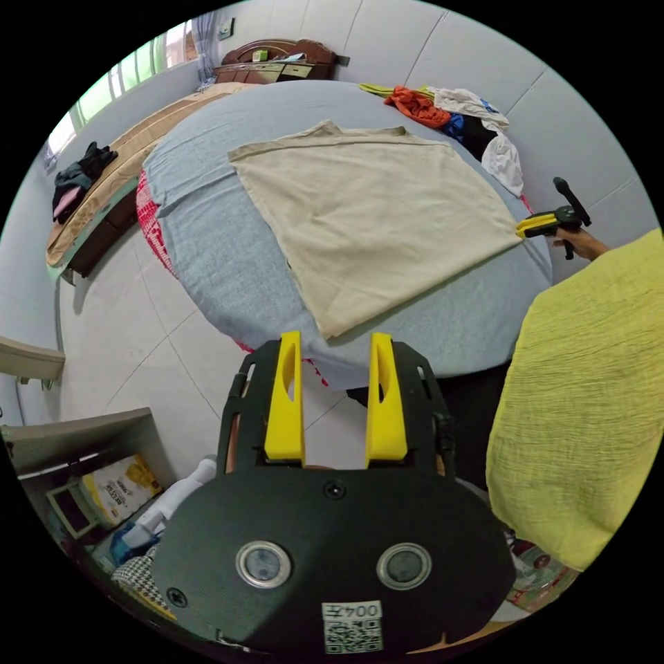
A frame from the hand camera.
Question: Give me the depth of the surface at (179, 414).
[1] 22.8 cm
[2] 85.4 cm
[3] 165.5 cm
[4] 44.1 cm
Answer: [2] 85.4 cm

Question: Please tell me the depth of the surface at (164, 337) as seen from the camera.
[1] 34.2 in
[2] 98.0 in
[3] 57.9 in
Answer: [1] 34.2 in

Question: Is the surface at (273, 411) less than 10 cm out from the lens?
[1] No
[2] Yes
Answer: [2] Yes

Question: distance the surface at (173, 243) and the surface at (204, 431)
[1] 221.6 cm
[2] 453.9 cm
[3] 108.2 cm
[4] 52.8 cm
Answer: [3] 108.2 cm

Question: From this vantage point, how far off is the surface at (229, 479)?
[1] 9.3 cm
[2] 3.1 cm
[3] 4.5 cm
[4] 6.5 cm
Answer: [3] 4.5 cm

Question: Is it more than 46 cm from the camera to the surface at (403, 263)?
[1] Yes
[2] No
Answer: [2] No

